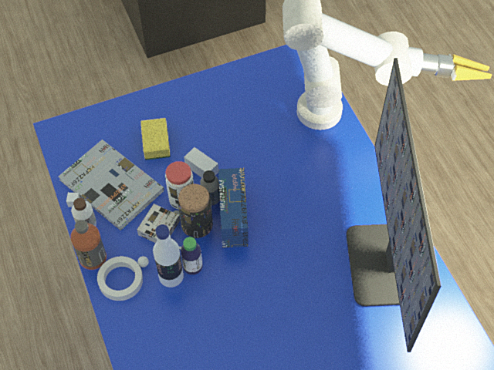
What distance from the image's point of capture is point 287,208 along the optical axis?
2.07m

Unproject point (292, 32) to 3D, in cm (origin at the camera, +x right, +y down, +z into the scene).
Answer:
(10.6, -35.8, 189.1)

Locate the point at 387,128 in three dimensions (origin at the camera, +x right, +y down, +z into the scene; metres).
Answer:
(0.322, -0.130, 1.844)

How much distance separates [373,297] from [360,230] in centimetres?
18.4

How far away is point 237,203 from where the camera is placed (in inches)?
77.57

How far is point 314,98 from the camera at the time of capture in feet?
6.89

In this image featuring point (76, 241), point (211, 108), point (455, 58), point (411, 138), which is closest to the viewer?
point (411, 138)

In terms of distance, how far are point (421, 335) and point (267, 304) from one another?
369 millimetres

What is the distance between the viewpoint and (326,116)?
2.19m

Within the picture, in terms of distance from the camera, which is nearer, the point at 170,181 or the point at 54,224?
the point at 170,181

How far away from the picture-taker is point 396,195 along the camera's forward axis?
1781 millimetres

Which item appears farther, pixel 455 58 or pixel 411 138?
pixel 455 58

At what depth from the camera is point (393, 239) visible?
1.84 metres

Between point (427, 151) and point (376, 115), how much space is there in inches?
9.88

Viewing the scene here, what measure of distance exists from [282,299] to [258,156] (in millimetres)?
421

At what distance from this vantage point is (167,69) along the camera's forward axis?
10.876 feet

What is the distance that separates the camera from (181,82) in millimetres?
2297
